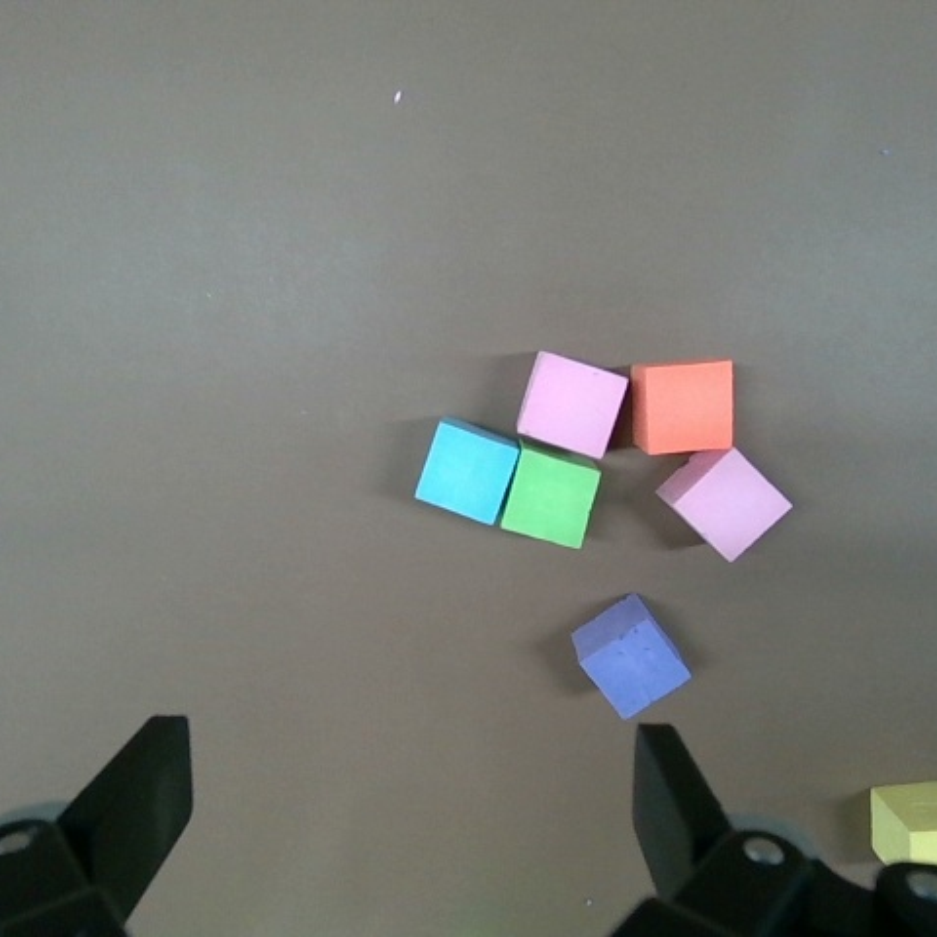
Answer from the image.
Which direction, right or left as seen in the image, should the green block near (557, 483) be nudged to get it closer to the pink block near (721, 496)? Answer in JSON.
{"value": "right"}
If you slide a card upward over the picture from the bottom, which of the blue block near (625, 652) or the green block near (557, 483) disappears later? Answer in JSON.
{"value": "the green block"}
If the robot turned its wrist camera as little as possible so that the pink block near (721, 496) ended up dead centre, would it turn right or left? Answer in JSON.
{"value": "right"}
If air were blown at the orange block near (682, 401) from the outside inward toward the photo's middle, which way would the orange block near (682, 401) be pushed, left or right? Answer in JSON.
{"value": "left"}
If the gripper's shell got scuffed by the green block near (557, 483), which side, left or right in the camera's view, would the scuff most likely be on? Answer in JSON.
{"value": "right"}
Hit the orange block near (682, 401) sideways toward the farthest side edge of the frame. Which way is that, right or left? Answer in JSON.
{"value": "left"}
